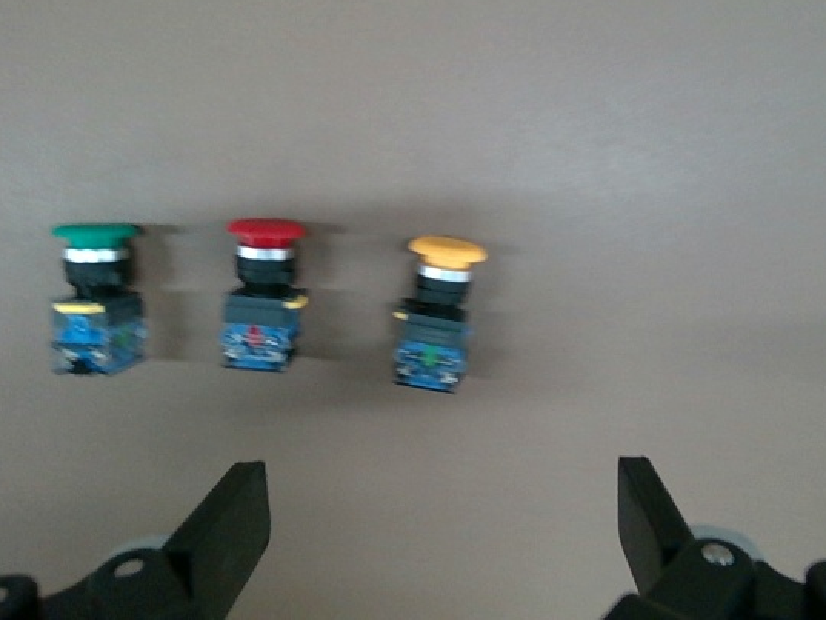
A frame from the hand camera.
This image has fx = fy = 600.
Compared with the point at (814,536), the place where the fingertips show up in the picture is higher.
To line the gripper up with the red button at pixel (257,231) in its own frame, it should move 10.2 cm to the left and 5.4 cm up.
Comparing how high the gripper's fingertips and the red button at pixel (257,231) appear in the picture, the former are lower.
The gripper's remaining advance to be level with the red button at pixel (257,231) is 14.8 cm.
